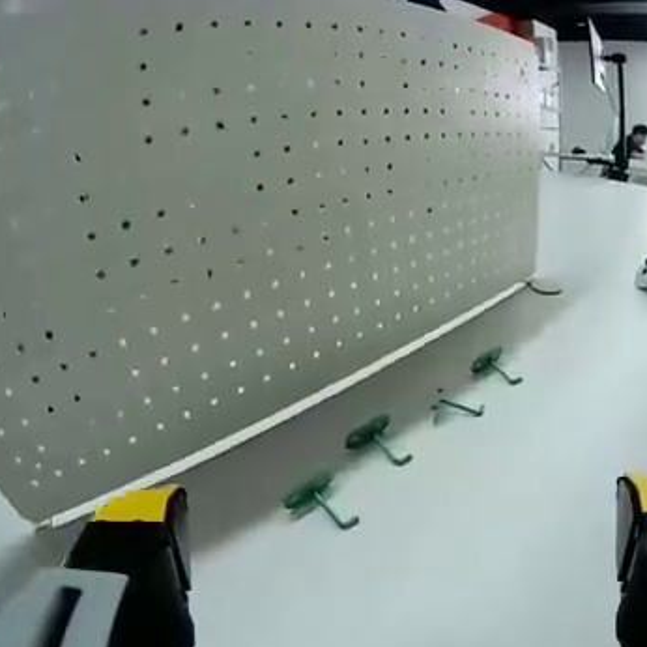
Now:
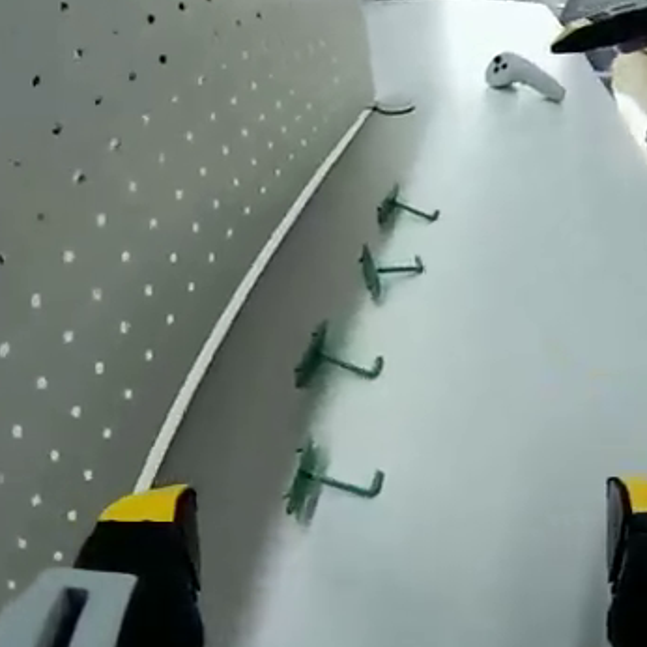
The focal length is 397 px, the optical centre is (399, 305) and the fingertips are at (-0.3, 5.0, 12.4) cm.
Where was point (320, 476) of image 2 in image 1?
[321, 500]
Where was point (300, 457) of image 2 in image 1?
[317, 481]
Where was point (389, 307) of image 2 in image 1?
[441, 430]
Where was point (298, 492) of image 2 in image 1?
[301, 500]
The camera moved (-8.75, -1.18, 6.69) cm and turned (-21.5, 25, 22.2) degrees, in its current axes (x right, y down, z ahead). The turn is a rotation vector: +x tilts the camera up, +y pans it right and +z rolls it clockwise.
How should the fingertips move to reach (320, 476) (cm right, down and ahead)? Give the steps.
Match in image 1: (321, 500)
Lens distortion: too large to triangulate
Estimated depth ≈ 19.2 cm
Right of the camera ≈ -4.2 cm
Down from the camera ≈ 9.0 cm
From the fingertips = (right, down, depth) − fingertips = (-4.2, 9.0, 19.2) − (-0.3, 5.0, 12.4) = (-3.9, 4.0, 6.8) cm
Is that point where the fingertips would close? no
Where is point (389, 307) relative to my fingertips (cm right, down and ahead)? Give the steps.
Match in image 1: (441, 430)
Lens distortion: small
Corrected for the turn = (441, 430) rotated by (21.5, -25, -22.2) degrees = (283, 289)
Disparity in x = 283 − 389 = -106 px
Pixels from centre = 283 − 399 = -116 px
Depth = (focal length × move right − pixels from centre × move ahead) / disparity = (397 × (-8.75) − (-116) × 6.69) / (-106) = (-3473.75 − (-776.04)) / (-106) = -2697.71 / (-106) = 25.5 cm
Right of the camera = (x − centre x) × depth / focal length = (389 − 399) × 25.5 / 397 = -0.6 cm
Down from the camera = (y − centre y) × depth / focal length = (307 − 305) × 25.5 / 397 = 0.1 cm
From the fingertips = (right, down, depth) − fingertips = (-0.6, 0.1, 25.5) − (-0.3, 5.0, 12.4) = (-0.3, -4.9, 13.1) cm
Is that point where the fingertips would close? no
